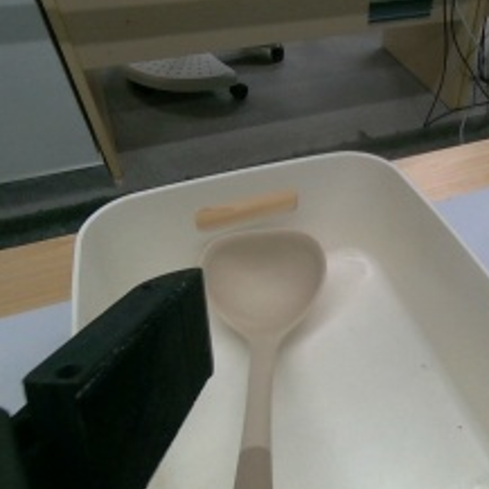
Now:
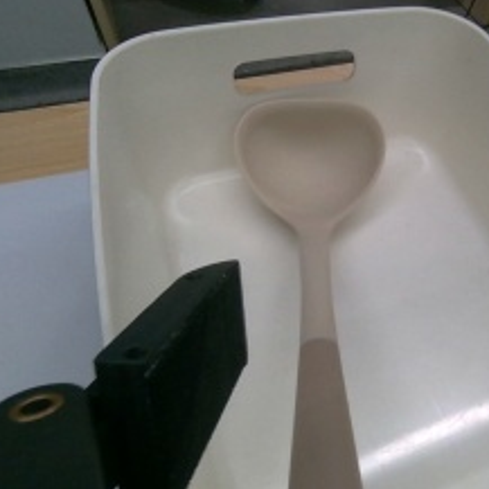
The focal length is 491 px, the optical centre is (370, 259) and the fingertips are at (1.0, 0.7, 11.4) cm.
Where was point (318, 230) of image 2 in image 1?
[267, 344]
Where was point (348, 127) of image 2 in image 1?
[294, 250]
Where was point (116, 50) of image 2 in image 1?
[95, 214]
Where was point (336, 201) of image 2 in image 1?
[285, 315]
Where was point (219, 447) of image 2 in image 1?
out of view
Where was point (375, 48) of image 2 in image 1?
[313, 186]
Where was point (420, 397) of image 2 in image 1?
out of view
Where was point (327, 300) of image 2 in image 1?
[267, 410]
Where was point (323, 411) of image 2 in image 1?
out of view
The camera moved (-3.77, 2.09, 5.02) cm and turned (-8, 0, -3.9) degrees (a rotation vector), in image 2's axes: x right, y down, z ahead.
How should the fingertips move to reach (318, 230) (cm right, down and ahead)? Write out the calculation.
Same point in image 1: (267, 344)
Lens distortion: small
Without the rotation = (267, 344) rotated by (8, 0, 3.9) degrees = (265, 268)
Parallax in x = 265 - 318 = -53 px
Pixels from centre = 265 - 370 = -105 px
Depth = (focal length * move right - pixels from centre * move ahead) / parallax = (491 * (-3.77) - (-105) * 5.02) / (-53) = (-1851.07 - (-527.1)) / (-53) = -1323.97 / (-53) = 25.0 cm
Right of the camera = (x - centre x) * depth / focal length = (318 - 370) * 25.0 / 491 = -2.6 cm
Down from the camera = (y - centre y) * depth / focal length = (230 - 259) * 25.0 / 491 = -1.5 cm
Offset = (right, down, depth) - fingertips = (-2.6, -1.5, 25.0) - (1.0, 0.7, 11.4) = (-3.6, -2.2, 13.6) cm
Between the fingers? no
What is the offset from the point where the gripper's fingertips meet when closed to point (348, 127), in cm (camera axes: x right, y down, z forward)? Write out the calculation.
Same point in image 1: (294, 250)
Lens distortion: small
Without the rotation = (294, 250) rotated by (8, 0, 3.9) degrees = (296, 176)
Parallax in x = 296 - 348 = -52 px
Pixels from centre = 296 - 370 = -74 px
Depth = (focal length * move right - pixels from centre * move ahead) / parallax = (491 * (-3.77) - (-74) * 5.02) / (-52) = (-1851.07 - (-371.48)) / (-52) = -1479.59 / (-52) = 28.5 cm
Right of the camera = (x - centre x) * depth / focal length = (348 - 370) * 28.5 / 491 = -1.3 cm
Down from the camera = (y - centre y) * depth / focal length = (127 - 259) * 28.5 / 491 = -7.7 cm
Offset = (right, down, depth) - fingertips = (-1.3, -7.7, 28.5) - (1.0, 0.7, 11.4) = (-2.3, -8.4, 17.1) cm
Between the fingers? no
